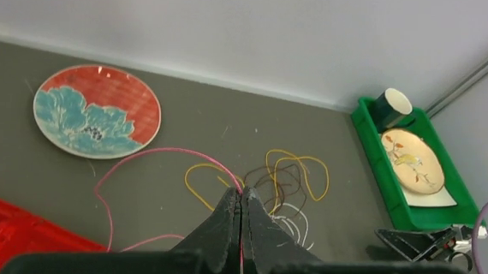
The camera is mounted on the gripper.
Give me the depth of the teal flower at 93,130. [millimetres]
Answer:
607 millimetres
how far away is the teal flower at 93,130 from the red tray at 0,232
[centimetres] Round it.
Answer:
25 centimetres
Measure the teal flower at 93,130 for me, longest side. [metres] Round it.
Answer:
0.19 metres
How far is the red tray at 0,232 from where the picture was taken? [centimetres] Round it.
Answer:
40 centimetres
